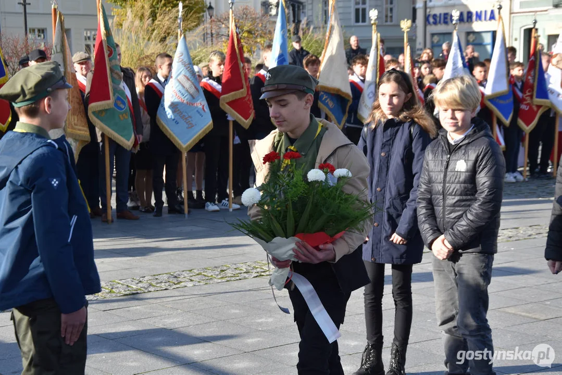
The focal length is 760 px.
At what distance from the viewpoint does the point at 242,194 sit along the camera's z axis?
3691 mm

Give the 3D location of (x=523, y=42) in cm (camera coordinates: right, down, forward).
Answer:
(1309, -784, 4131)

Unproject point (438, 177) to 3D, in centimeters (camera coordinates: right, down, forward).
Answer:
(97, -6, 471)

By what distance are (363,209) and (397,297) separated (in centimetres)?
152

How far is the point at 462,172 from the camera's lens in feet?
15.1

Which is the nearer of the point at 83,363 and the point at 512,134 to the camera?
the point at 83,363

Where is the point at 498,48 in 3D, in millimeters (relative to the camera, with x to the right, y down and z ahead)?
(4277, -2737, 15016)

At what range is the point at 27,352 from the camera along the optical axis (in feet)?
11.3

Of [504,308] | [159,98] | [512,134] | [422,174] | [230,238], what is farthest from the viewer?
[512,134]

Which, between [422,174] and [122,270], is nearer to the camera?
[422,174]

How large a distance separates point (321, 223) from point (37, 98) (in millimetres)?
1436

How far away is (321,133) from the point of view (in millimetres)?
4125

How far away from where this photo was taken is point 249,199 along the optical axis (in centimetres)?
369

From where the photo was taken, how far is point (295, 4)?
1217 inches

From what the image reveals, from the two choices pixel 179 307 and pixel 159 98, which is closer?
pixel 179 307

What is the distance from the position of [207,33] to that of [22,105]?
2384 cm

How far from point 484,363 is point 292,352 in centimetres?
146

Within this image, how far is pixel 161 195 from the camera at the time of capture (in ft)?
38.0

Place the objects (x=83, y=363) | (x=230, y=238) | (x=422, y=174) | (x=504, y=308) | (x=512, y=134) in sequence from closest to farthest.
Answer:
(x=83, y=363), (x=422, y=174), (x=504, y=308), (x=230, y=238), (x=512, y=134)

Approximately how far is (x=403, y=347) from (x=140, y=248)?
4.89 meters

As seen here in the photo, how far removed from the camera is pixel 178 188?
13.0 m

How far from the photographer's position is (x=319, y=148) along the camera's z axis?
4.06 m

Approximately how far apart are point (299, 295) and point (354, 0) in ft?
172
